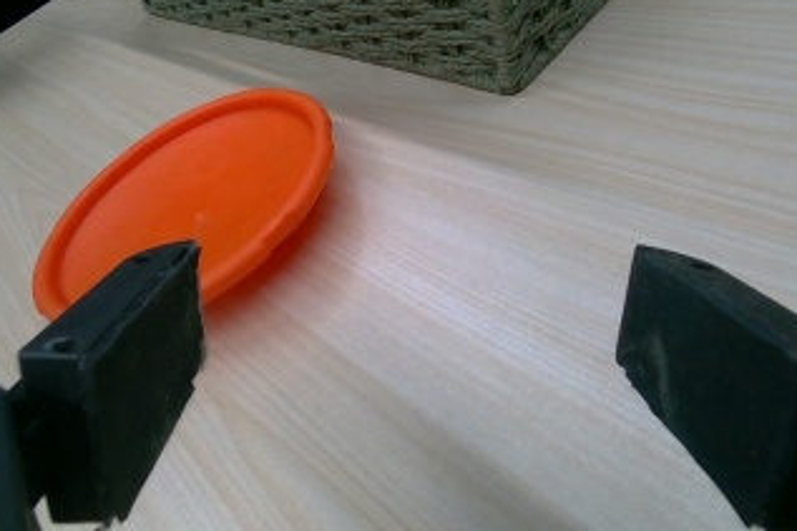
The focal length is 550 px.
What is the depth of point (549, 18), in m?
0.241
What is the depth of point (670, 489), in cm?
12.8
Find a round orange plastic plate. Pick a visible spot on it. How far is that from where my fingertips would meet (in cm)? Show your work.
Where the fingertips would meet: at (399, 261), depth ≈ 11.2 cm
Round orange plastic plate: at (217, 179), depth ≈ 26.8 cm
Ahead = object depth - fingertip depth = 26.8 - 11.2 = 15.6 cm
Right of the fingertips ≈ -7.7 cm
Down from the fingertips ≈ -3.1 cm
Distance = √(ahead² + right² + down²) = √(15.6² + (-7.7)² + (-3.1)²) = 17.7 cm
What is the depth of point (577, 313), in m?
0.165
